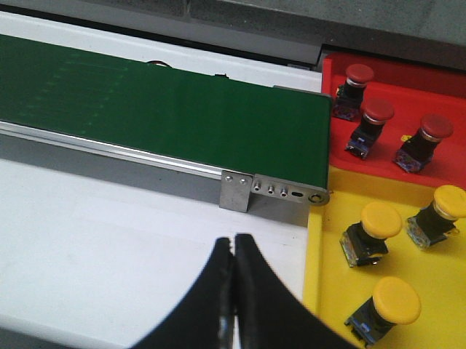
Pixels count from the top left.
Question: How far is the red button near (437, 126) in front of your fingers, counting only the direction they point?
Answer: 31.4 centimeters

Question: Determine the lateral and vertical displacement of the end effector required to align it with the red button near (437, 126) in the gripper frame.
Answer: Right by 23.6 centimeters / down by 3.4 centimeters

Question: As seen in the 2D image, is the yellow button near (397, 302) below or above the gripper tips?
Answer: Below

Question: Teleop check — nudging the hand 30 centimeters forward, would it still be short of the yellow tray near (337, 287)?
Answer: No

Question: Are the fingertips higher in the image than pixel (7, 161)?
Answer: No

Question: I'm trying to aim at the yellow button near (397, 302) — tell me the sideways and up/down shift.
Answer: Right by 12.8 centimeters / down by 13.1 centimeters

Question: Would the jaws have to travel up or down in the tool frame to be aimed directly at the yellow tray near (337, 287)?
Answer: Down

